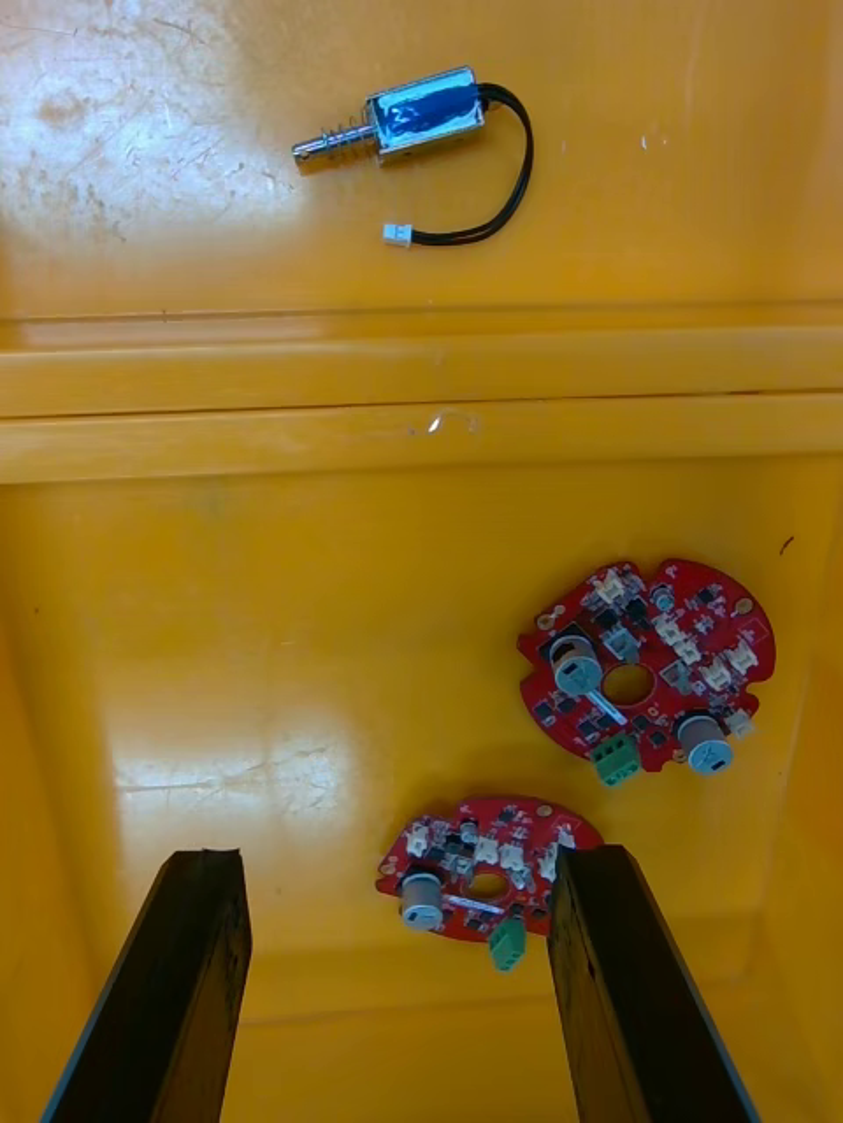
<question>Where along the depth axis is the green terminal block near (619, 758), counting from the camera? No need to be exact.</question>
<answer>26 cm</answer>
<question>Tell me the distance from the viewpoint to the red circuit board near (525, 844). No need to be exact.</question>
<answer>27 cm</answer>
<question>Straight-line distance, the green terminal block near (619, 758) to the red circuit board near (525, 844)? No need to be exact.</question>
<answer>5 cm</answer>
